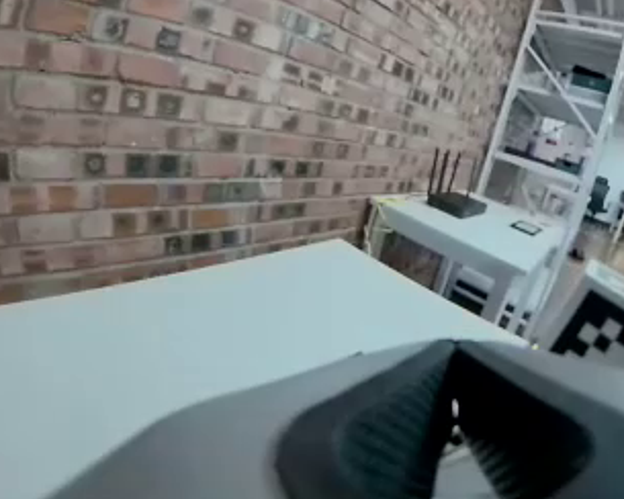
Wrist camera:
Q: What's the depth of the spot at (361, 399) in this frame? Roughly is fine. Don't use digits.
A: Eight centimetres
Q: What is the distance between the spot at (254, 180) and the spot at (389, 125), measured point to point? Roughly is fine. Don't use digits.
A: Fifty-one centimetres
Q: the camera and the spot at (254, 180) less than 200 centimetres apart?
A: Yes
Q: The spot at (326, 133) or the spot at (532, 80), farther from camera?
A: The spot at (532, 80)
